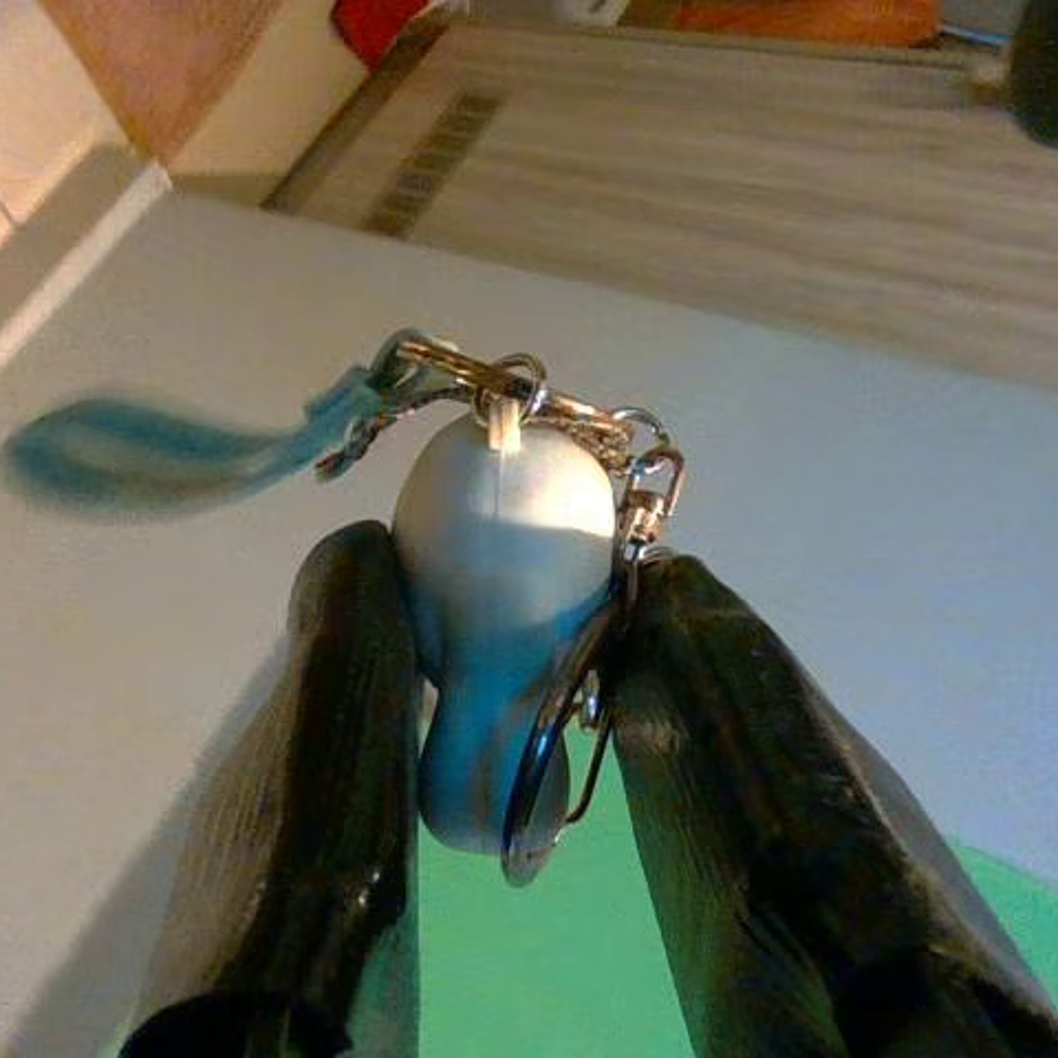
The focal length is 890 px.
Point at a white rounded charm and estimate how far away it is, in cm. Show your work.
Position in the image: (503, 534)
Edges: (484, 852), (509, 447)
Span in the image = √((509 − 484)² + (852 − 447)²) = 406 px
Physical span ≈ 4.0 cm
Depth = focal length × physical span / span in the image = 890 × 4.0 / 406 = 8.8 cm
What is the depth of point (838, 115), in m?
0.866
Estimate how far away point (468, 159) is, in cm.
96.7
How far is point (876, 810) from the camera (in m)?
0.061
